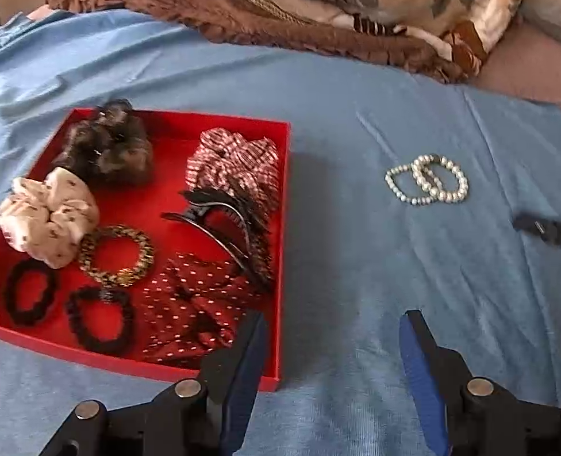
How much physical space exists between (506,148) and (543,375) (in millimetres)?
319

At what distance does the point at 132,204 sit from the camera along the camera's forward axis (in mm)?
286

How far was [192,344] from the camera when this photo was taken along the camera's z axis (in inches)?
7.86

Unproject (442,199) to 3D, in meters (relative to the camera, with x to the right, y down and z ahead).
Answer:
(0.164, -0.030, 0.332)

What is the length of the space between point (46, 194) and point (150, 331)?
5.33 inches

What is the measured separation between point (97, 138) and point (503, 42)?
0.632 m

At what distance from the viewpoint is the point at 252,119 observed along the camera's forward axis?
0.323 meters

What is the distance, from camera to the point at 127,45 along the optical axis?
437mm

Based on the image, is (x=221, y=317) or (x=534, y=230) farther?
(x=534, y=230)

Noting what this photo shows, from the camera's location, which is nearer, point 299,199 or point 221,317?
point 221,317

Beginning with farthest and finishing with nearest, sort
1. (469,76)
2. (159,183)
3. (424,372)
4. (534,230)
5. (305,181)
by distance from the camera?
(469,76) > (305,181) > (159,183) > (534,230) > (424,372)

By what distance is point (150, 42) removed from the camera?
457 mm

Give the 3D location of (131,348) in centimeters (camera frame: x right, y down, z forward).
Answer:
(-10.2, 7.9, 21.2)

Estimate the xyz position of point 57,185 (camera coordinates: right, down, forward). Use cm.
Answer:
(-17.6, -3.2, 23.4)

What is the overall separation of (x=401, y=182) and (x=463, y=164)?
3.96 inches

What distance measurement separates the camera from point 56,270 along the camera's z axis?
0.237 meters

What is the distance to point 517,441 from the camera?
49mm

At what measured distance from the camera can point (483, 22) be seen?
0.418 metres

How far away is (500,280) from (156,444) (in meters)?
0.318

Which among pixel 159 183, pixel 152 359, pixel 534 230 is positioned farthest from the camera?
pixel 159 183

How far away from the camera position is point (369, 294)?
264 millimetres

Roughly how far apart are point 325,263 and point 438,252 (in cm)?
10.8
